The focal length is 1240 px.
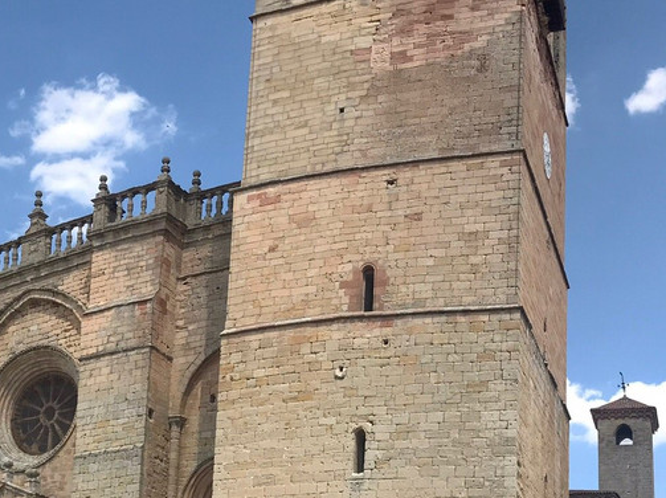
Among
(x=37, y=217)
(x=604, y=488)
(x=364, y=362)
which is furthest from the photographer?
(x=604, y=488)

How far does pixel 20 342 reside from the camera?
2029 cm

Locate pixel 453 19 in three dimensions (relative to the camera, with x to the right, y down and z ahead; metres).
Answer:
(1.63, -3.14, 17.57)

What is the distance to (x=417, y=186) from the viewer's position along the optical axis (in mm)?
16554

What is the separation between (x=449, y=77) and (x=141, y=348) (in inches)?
227

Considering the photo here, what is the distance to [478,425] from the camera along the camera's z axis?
49.1 feet

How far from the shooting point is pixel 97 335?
18421mm

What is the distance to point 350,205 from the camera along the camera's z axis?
661 inches

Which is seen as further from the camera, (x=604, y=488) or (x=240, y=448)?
(x=604, y=488)

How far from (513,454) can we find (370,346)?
2306 millimetres

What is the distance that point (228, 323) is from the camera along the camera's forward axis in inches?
663

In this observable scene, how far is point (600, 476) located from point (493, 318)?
27902mm

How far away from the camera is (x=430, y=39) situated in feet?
57.5

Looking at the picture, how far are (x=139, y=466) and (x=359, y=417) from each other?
138 inches

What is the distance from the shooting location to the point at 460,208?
640 inches

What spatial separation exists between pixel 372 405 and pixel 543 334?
11.2 feet

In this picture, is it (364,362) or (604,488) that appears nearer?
(364,362)

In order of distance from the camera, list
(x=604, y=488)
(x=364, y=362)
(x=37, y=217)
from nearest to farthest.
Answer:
(x=364, y=362), (x=37, y=217), (x=604, y=488)

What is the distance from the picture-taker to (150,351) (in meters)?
17.7

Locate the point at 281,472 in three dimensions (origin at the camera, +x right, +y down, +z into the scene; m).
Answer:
(-0.65, 2.83, 15.56)

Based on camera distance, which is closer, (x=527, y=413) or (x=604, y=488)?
(x=527, y=413)

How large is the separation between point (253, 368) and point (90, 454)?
3.05m

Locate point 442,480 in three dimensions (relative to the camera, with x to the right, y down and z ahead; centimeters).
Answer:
(131, 276, 1481)
